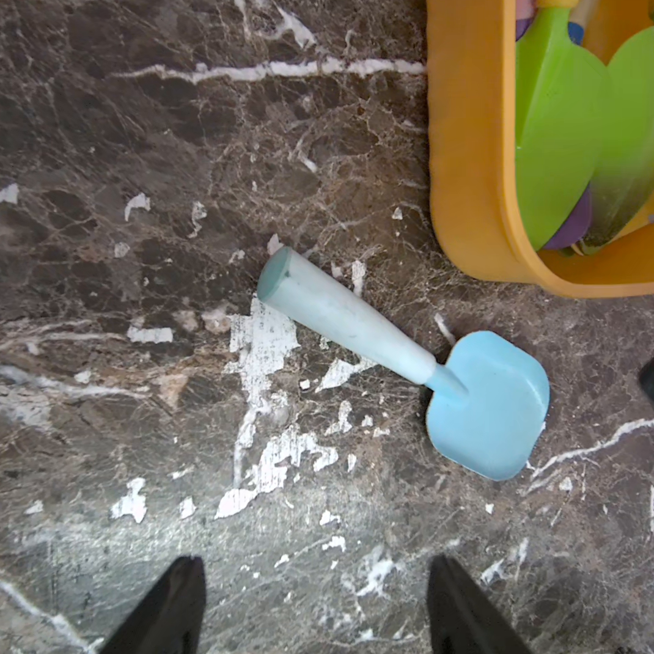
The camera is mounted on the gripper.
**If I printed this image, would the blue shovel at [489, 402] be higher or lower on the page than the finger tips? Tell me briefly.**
The blue shovel at [489, 402] is higher in the image.

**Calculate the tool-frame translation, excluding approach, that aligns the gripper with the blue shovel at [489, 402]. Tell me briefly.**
Move 10.1 centimeters right and 4.7 centimeters down.

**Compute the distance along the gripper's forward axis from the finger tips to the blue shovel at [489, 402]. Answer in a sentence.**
In the gripper's forward direction, the gap from the tips to the blue shovel at [489, 402] measures 13.7 centimeters.

